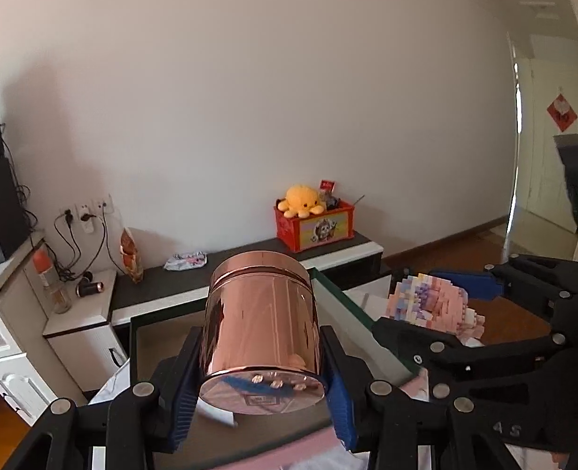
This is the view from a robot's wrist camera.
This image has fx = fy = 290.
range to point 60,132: 0.87 meters
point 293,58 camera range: 1.19 meters
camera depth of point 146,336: 0.34 meters
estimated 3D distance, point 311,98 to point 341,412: 1.42 meters
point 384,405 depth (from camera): 0.06 meters
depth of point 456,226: 2.15 meters
